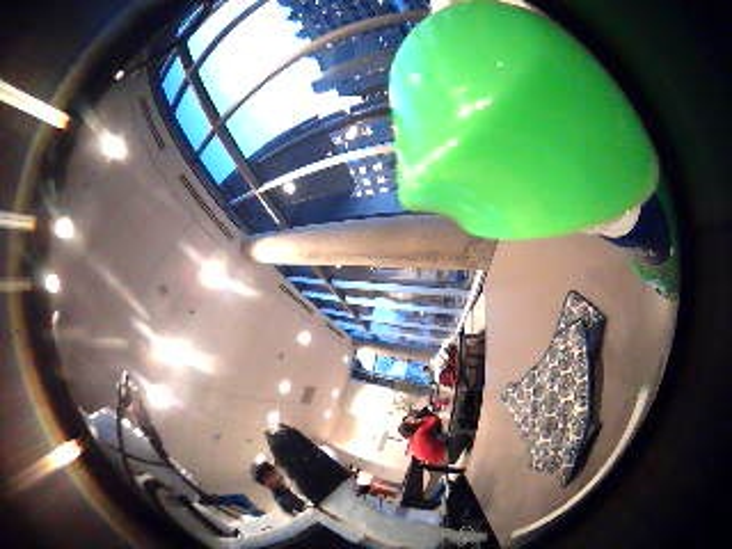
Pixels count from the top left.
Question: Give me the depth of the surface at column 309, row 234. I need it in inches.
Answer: 85.0 inches.

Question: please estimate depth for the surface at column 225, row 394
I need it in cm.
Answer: 227.5 centimeters.

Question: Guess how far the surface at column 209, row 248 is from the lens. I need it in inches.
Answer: 92.1 inches.

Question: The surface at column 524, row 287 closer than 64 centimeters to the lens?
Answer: Yep.

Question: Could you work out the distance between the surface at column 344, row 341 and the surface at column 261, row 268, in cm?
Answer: 418.7 centimeters.

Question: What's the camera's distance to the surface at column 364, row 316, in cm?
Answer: 518.6 centimeters.

